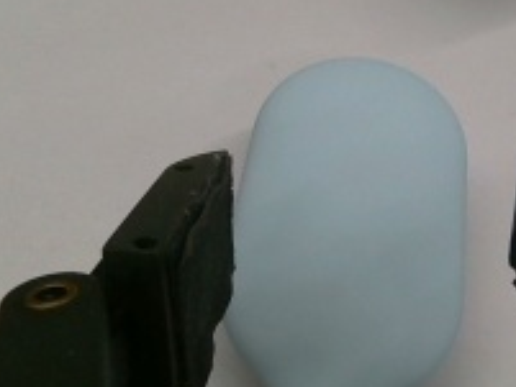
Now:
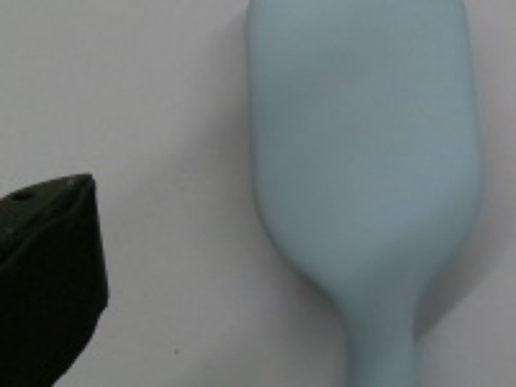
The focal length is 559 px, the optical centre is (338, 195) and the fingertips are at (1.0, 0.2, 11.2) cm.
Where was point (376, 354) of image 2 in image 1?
out of view
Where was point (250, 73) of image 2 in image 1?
[249, 158]
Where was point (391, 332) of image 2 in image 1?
out of view
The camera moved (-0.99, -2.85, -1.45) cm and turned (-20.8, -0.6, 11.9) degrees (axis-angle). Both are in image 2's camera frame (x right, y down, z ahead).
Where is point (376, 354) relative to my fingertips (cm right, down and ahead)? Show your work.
Match in image 1: out of view, so can't triangulate
Depth by eye: about 16.4 cm
Right of the camera = (x - centre x) * depth / focal length = (376 - 338) * 16.4 / 559 = 1.1 cm
Down from the camera = (y - centre y) * depth / focal length = (354 - 195) * 16.4 / 559 = 4.7 cm
From the fingertips = (right, down, depth) - fingertips = (1.1, 4.7, 16.4) - (1.0, 0.2, 11.2) = (0.1, 4.5, 5.2) cm
Would closing now pinch that exact spot? no
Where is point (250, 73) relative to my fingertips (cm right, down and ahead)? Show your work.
Match in image 1: (249, 158)
Lens distortion: small
Corrected for the turn = (249, 158) rotated by (20.8, 0.6, -11.9) degrees = (219, -37)
Parallax in y = -37 - 73 = -110 px
Pixels from centre = -37 - 195 = -232 px
Depth = (focal length * move down - pixels from centre * move ahead) / parallax = (559 * (-2.85) - (-232) * (-1.45)) / (-110) = (-1593.15 - 336.4) / (-110) = -1929.55 / (-110) = 17.5 cm
Right of the camera = (x - centre x) * depth / focal length = (250 - 338) * 17.5 / 559 = -2.8 cm
Down from the camera = (y - centre y) * depth / focal length = (73 - 195) * 17.5 / 559 = -3.8 cm
From the fingertips = (right, down, depth) - fingertips = (-2.8, -3.8, 17.5) - (1.0, 0.2, 11.2) = (-3.8, -4.0, 6.3) cm
Would closing now pinch that exact spot? no
